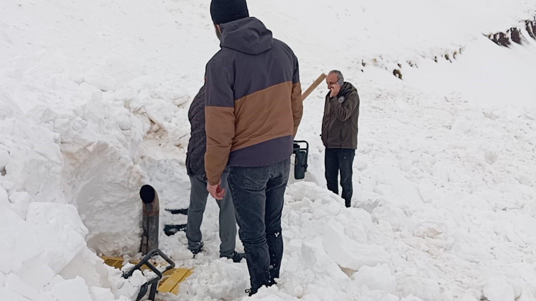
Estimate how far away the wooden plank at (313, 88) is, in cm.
443.4
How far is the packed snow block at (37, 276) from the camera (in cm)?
205.9
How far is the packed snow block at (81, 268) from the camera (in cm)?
253.9
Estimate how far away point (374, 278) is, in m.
3.21
